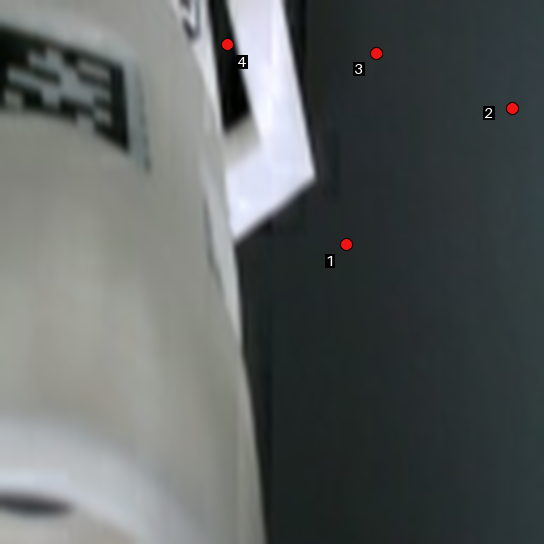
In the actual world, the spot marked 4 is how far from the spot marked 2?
approx. 6.1 inches
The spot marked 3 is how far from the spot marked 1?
approx. 2.3 inches
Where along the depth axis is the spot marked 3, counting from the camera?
approx. 13.6 inches
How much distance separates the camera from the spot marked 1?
approx. 14.4 inches
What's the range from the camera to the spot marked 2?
approx. 14.5 inches
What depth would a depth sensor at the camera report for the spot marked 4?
approx. 12.7 inches
